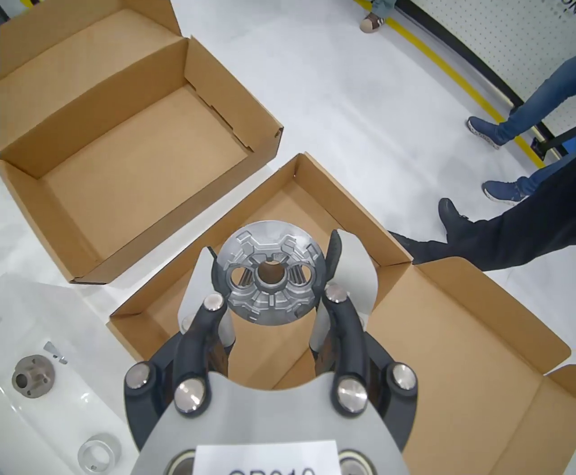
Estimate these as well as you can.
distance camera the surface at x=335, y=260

10.1 cm.

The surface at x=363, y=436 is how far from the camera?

5.0 cm.

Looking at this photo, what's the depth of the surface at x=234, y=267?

11.0 cm.

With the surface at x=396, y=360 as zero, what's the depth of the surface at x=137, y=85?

5.2 cm.

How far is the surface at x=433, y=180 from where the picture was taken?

113.0 cm.

